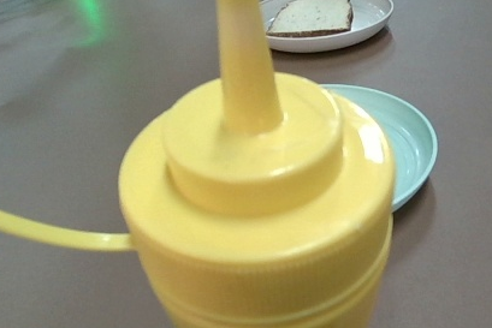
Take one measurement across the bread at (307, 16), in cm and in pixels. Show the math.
True size ≈ 10.5 cm
Edge pixels: (276, 16), (353, 16)
Size in pixels = 353 − 276 = 77 px
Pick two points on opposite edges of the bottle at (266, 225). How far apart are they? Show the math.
True size ≈ 5.8 cm
Edge pixels: (149, 281), (393, 167)
Size in pixels = √((393 − 149)² + (281 − 167)²) = 269 px
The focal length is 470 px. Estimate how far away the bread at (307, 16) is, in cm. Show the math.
Distance = focal length × true size ÷ size in pixels = 470 × 10.5 ÷ 77 = 64.1 cm
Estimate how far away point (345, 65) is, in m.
0.522
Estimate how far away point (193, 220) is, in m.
0.088
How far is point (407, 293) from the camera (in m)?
0.273
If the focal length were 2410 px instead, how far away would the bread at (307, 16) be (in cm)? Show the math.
Distance = focal length × true size ÷ size in pixels = 2410 × 10.5 ÷ 77 = 328.6 cm
